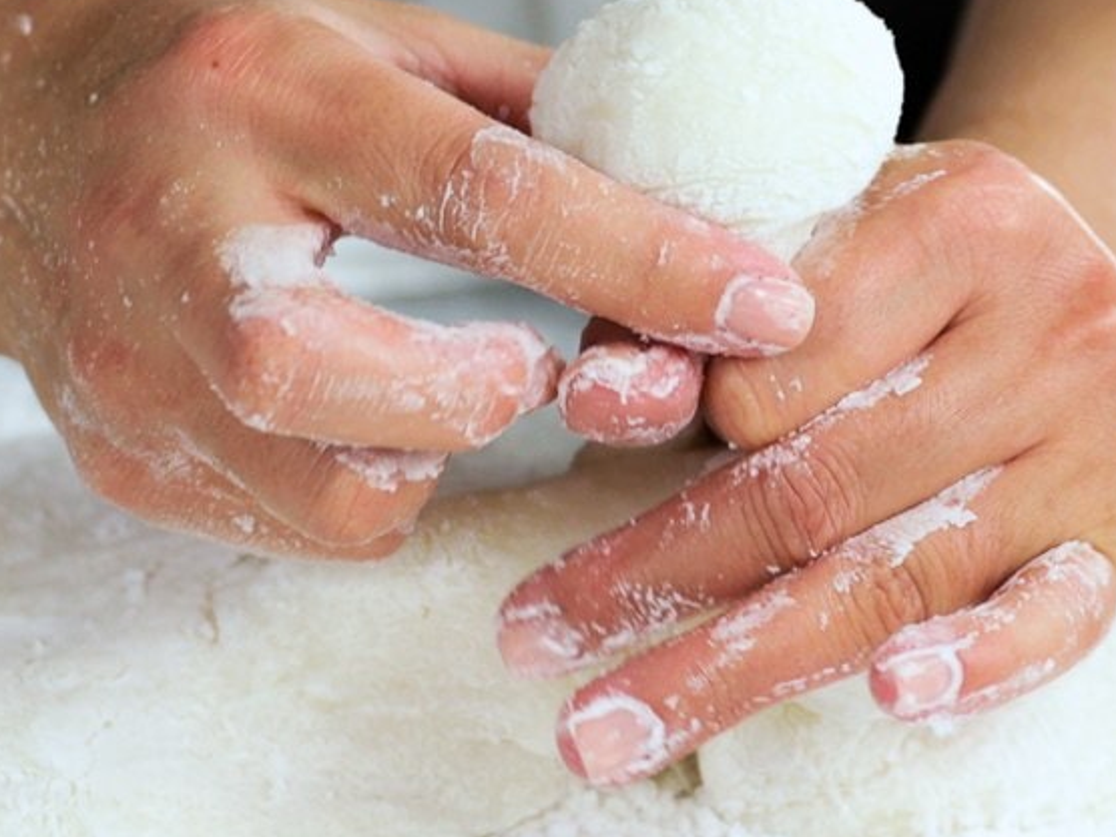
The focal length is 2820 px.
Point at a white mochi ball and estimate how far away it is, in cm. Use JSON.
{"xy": [731, 97], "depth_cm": 44.0}
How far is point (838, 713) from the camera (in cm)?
49.5
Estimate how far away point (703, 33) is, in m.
0.44
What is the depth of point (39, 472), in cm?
54.5
